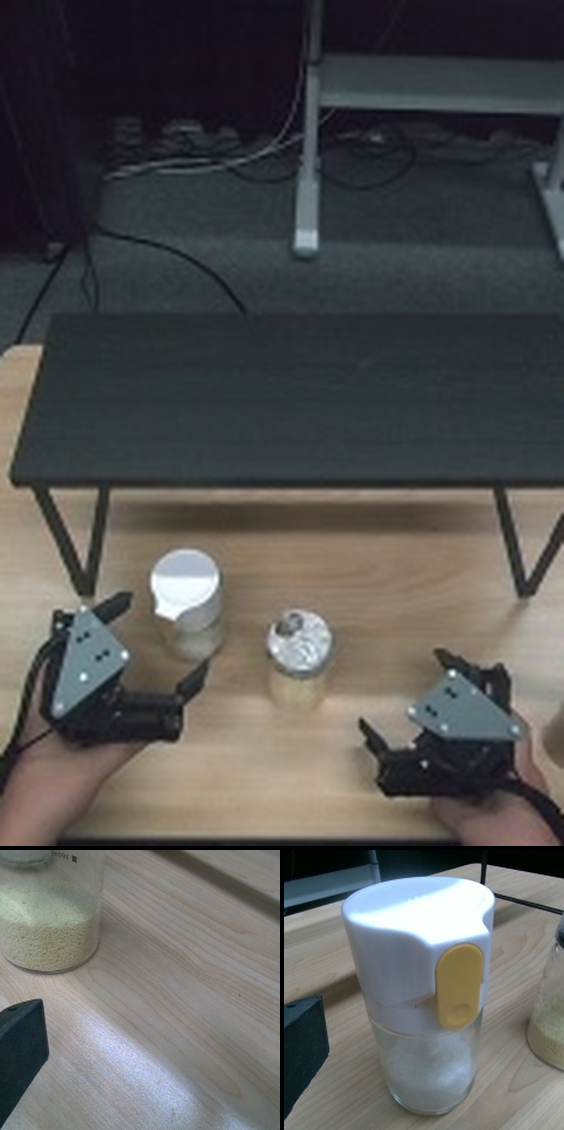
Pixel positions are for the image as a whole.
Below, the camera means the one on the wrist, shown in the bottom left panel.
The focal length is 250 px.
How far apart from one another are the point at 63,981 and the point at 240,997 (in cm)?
10.6

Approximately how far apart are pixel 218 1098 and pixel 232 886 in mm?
214

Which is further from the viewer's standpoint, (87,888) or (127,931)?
(127,931)

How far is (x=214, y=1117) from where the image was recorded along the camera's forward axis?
10.8cm

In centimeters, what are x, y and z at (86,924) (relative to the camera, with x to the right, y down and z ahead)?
(-2.7, -3.4, 13.0)

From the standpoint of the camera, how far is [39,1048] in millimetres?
82

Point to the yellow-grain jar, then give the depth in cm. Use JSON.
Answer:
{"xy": [45, 920], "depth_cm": 11.6}

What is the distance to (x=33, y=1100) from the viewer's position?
0.327ft

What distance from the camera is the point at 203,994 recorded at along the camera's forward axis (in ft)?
0.500

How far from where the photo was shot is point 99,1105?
4.05 inches

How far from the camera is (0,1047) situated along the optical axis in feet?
0.205

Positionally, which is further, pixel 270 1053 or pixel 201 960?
pixel 201 960

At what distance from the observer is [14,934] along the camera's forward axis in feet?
0.399

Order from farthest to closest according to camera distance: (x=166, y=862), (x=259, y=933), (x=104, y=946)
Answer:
(x=166, y=862) > (x=259, y=933) > (x=104, y=946)

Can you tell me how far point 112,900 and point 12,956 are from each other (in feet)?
0.309

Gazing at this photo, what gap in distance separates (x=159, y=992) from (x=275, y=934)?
0.131 m

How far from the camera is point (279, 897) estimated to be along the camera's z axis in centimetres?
25.8

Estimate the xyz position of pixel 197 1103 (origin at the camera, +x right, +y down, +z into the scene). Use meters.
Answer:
(0.025, 0.050, 0.110)
